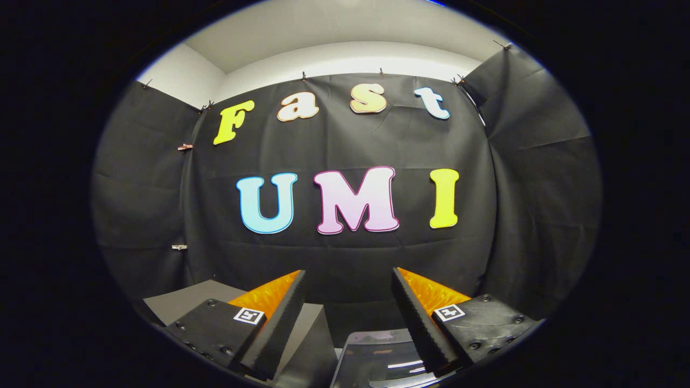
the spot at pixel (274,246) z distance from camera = 738 mm
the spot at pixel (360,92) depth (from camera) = 776 mm
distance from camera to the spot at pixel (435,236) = 737 mm
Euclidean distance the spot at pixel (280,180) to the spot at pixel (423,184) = 647 mm
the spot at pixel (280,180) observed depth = 755 mm
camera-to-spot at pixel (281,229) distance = 744 mm
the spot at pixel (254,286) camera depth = 722 mm
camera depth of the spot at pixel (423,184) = 749 mm
